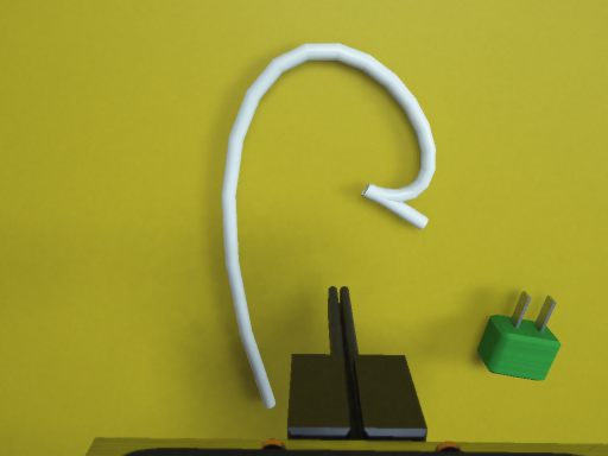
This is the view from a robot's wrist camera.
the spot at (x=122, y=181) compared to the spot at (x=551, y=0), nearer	the spot at (x=551, y=0)
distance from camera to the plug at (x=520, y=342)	21.3 centimetres
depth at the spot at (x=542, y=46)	18.4 centimetres
